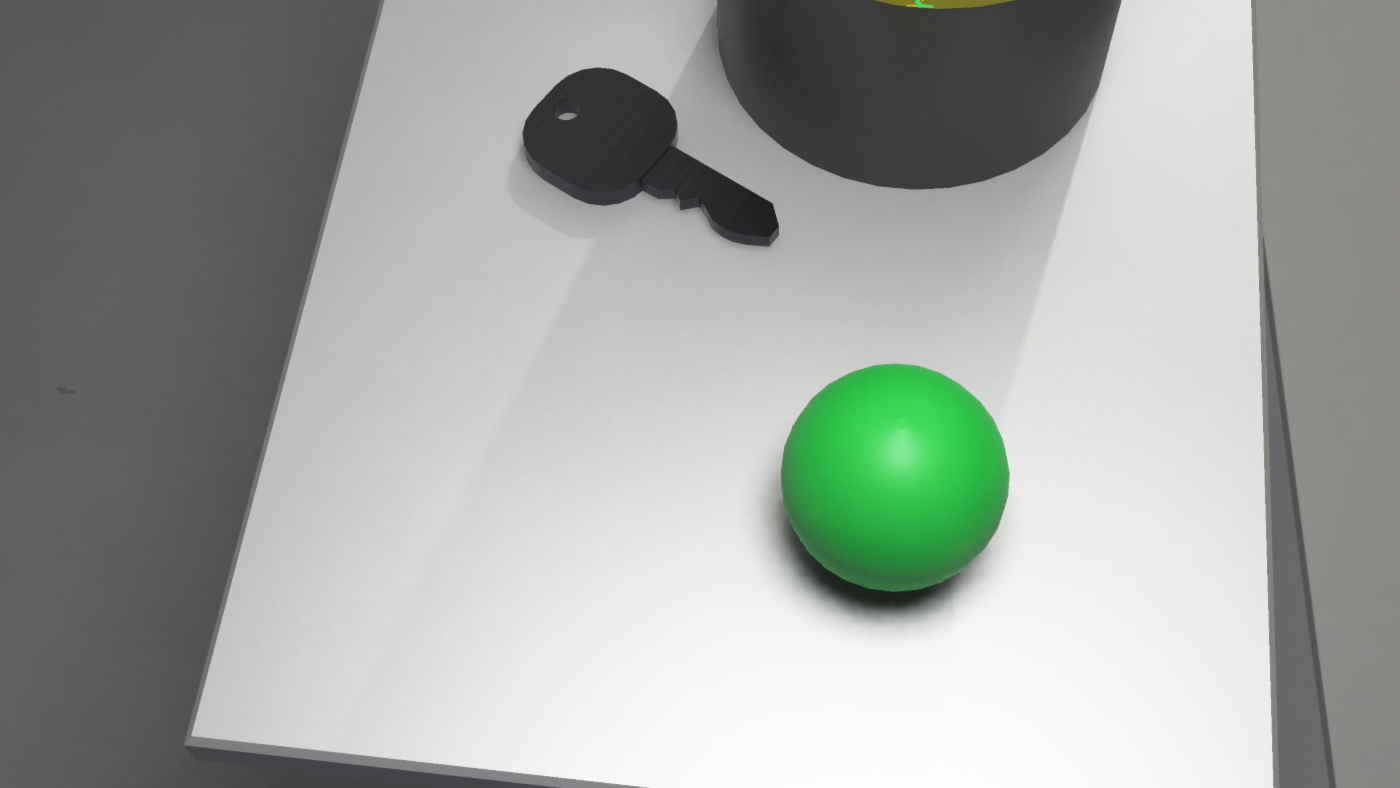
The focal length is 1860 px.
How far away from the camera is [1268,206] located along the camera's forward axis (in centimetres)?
150.5

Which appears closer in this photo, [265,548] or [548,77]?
[265,548]

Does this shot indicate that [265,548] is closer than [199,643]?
Yes

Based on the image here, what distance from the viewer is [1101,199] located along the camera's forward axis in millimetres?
271

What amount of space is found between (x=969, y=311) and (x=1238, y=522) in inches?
1.85

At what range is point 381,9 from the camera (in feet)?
0.958

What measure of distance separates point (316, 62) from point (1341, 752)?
3.395 feet

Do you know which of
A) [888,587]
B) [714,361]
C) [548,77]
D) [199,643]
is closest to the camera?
[888,587]

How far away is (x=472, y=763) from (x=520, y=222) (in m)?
0.082

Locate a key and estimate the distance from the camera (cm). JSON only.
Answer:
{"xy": [634, 154], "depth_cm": 27.3}

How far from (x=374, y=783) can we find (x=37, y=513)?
0.328ft

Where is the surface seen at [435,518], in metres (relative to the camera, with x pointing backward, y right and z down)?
(-0.249, -0.035, 0.017)

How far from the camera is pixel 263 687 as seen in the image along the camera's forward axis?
23.8 centimetres

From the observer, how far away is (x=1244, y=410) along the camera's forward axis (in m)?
0.254

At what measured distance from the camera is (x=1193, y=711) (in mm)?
233

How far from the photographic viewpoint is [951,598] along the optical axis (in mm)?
241

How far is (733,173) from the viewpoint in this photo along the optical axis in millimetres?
275

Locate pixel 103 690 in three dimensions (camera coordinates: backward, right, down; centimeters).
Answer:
(-38.6, -12.4, 6.2)
